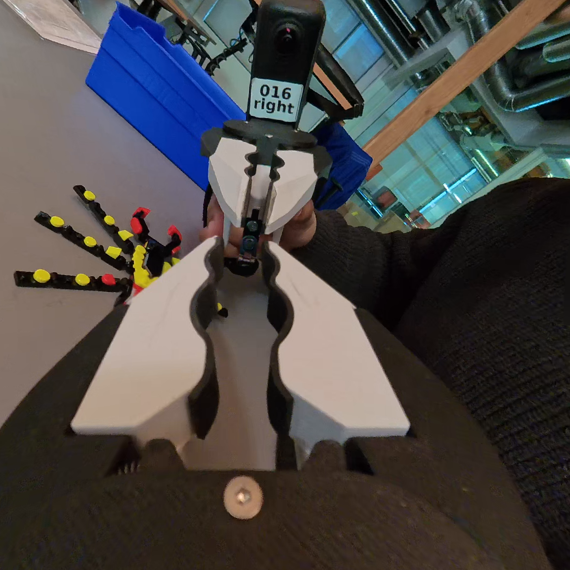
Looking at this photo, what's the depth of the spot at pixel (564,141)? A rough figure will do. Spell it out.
Three hundred twenty-four centimetres
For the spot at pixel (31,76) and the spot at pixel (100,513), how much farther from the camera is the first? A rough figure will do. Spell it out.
Twenty-six centimetres
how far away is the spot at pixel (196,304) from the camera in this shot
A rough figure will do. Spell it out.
Ten centimetres
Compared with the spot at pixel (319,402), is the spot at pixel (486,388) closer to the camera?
No
